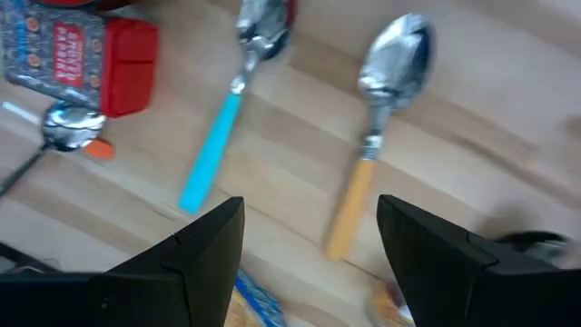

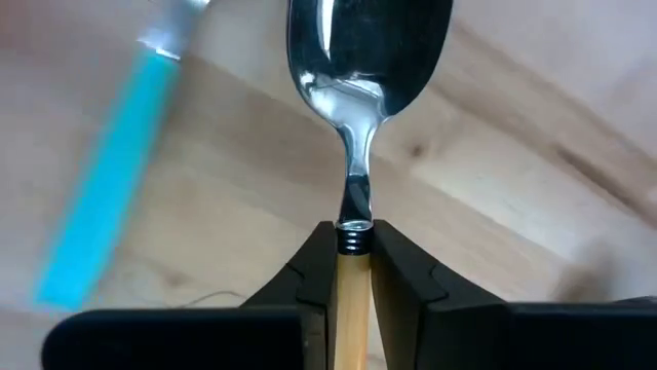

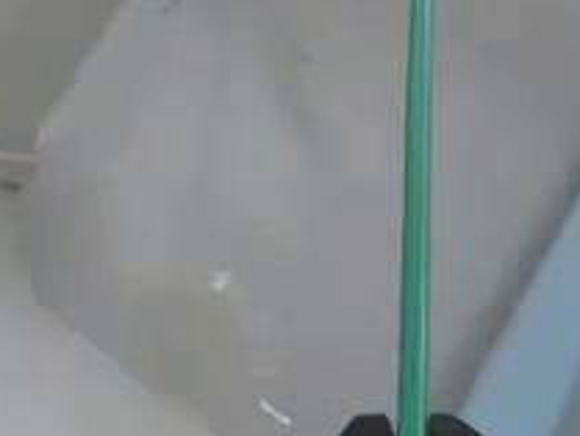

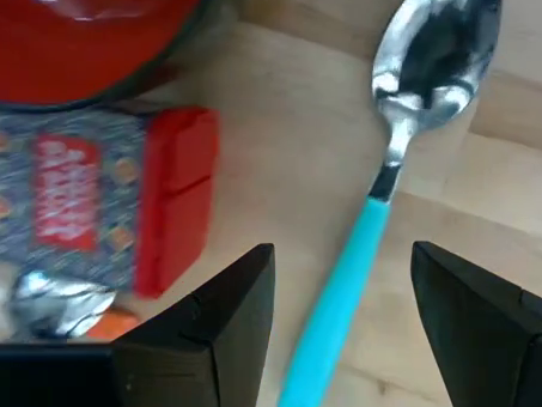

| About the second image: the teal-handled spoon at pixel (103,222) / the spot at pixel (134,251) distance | 2.3cm |
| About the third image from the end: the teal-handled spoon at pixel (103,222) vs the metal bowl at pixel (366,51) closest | The metal bowl |
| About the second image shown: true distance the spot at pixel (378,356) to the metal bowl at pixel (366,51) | 15.5cm |
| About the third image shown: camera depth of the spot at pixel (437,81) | 15.1cm |
